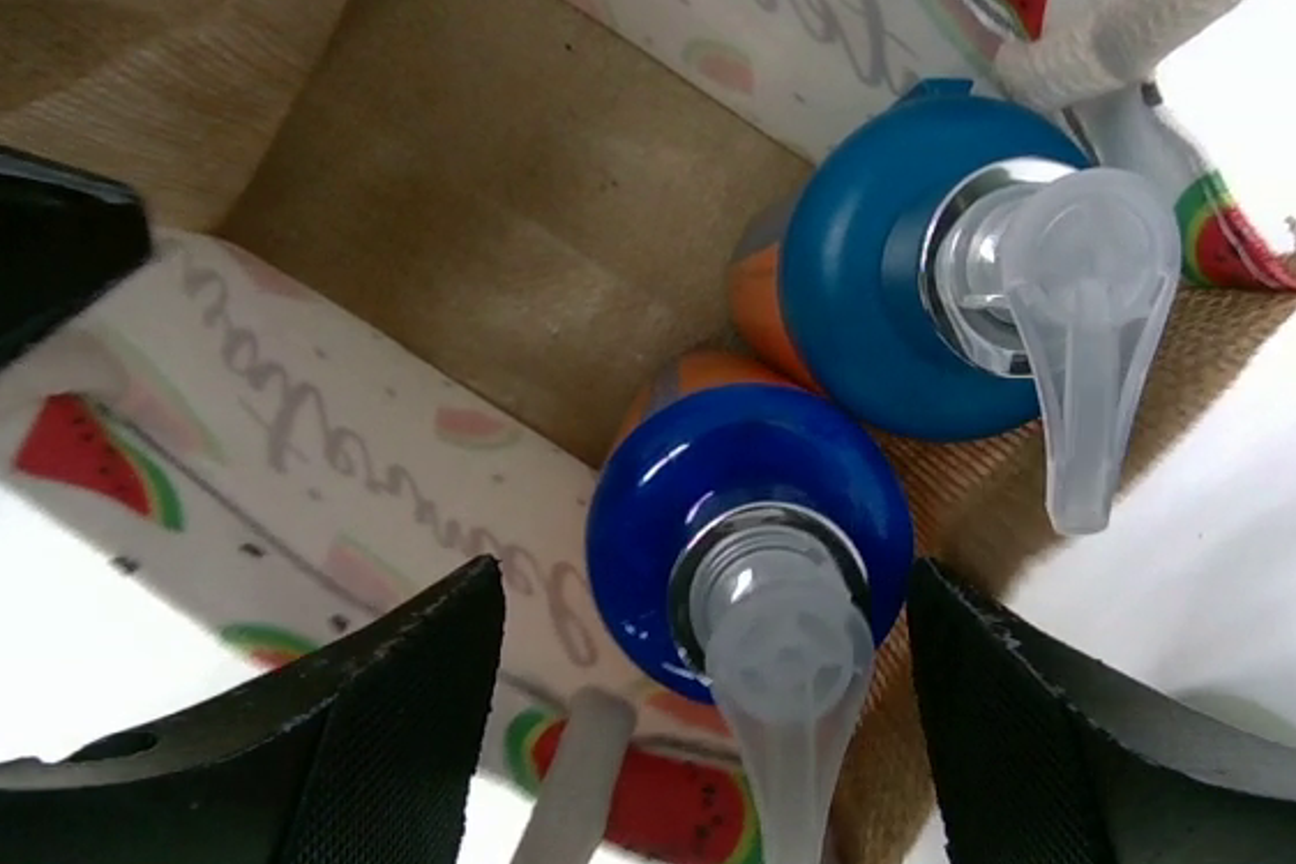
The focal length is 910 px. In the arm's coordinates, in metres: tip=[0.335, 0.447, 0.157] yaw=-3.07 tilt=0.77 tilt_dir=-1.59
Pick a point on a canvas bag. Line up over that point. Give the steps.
Canvas bag: at (81, 116)
Where the gripper would land: (701, 568)
Offset right in the image ≈ -0.102 m
Offset up in the image ≈ 0.074 m
Image right, in the arm's axes = (cos(yaw), sin(yaw)) = (cos(-3.07), sin(-3.07)) = (-0.997, -0.072)
Image up, in the arm's axes = (-sin(yaw), cos(yaw)) = (0.072, -0.997)
Move = offset right · image right + offset up · image up = -0.102 · (-0.997, -0.072) + 0.074 · (0.072, -0.997) = (0.107, -0.066) m
Goal = tip + move = (0.335, 0.447) + (0.107, -0.066) = (0.442, 0.381) m
Length of the move = √(0.107² + (-0.066)²) = 0.126 m
Already lined up (within 0.02 m)? 0.126 ≥ 0.02, so no
